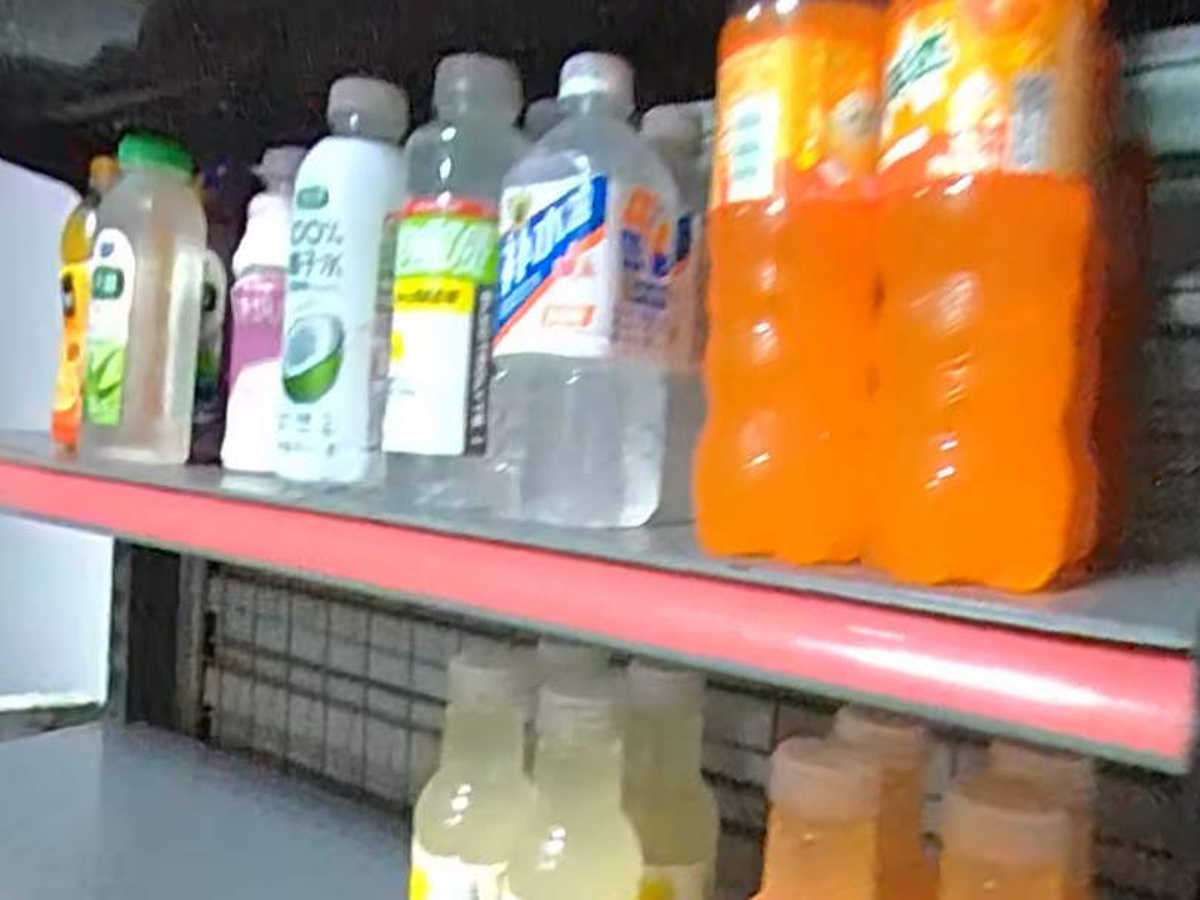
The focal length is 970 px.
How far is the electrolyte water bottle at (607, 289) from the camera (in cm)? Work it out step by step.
Endpoints: (598, 51), (586, 528)
Actual size ≈ 20.4 cm
Size in pixels = √((598 − 586)² + (528 − 51)²) = 477 px
Distance = focal length × actual size / size in pixels = 970 × 20.4 / 477 = 41.5 cm
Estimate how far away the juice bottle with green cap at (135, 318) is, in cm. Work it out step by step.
Endpoints: (156, 135), (131, 462)
Actual size ≈ 21.0 cm
Size in pixels = √((156 − 131)² + (462 − 135)²) = 328 px
Distance = focal length × actual size / size in pixels = 970 × 21.0 / 328 = 62.1 cm
